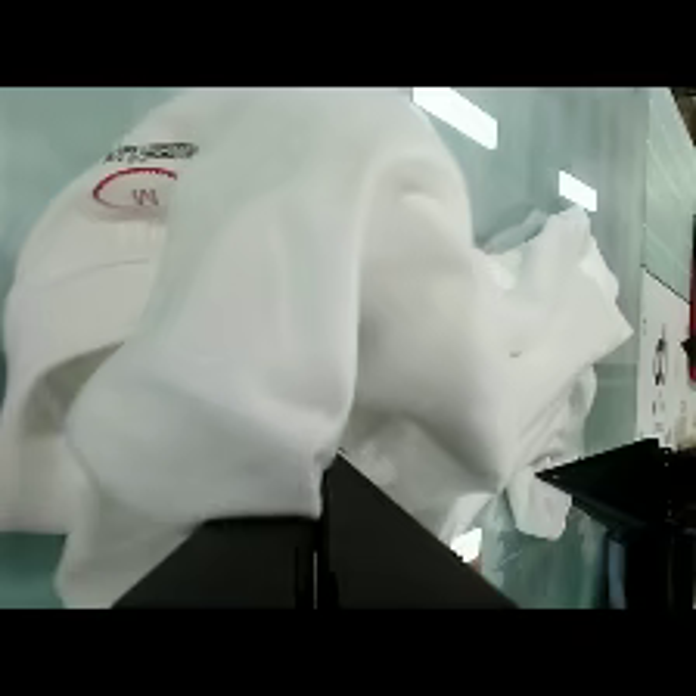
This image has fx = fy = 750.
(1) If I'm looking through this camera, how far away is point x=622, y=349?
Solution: 0.782 m.
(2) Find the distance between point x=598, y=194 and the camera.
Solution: 0.676 m.
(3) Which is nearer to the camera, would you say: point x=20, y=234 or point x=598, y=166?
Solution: Point x=20, y=234.
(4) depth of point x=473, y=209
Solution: 0.435 m.
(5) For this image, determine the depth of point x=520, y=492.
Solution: 0.504 m.
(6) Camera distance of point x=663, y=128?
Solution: 0.922 m.
